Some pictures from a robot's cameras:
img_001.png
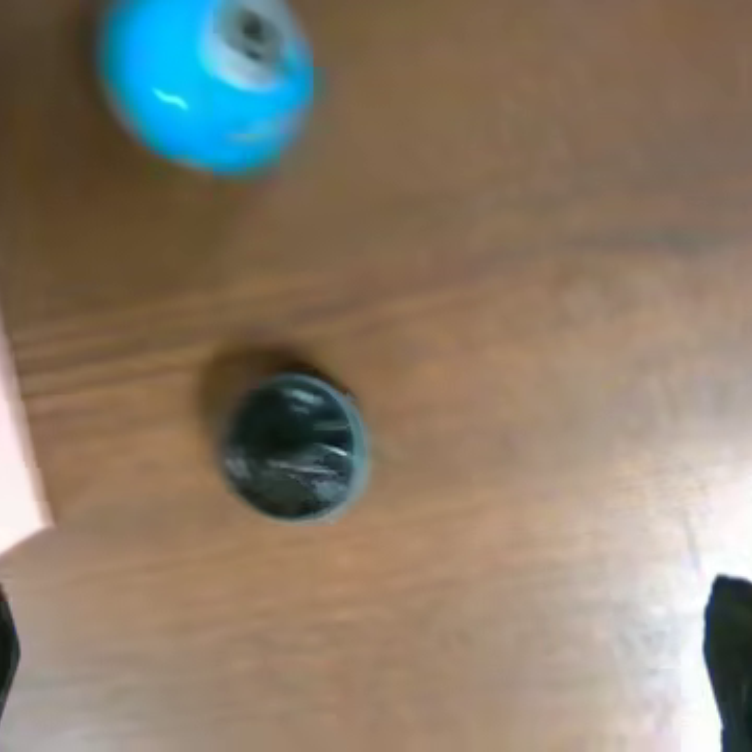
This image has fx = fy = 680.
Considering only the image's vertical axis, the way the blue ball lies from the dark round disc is up.
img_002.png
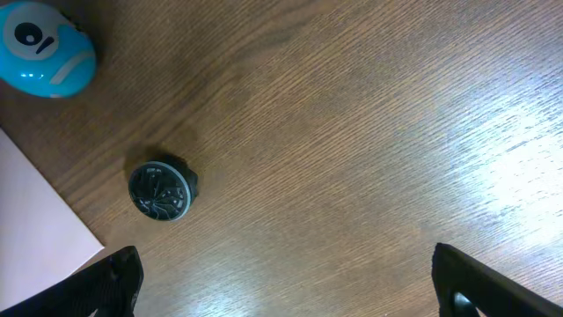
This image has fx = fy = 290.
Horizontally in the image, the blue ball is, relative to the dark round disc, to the left.
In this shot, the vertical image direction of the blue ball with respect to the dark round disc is up.
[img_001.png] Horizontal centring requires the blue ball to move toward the right.
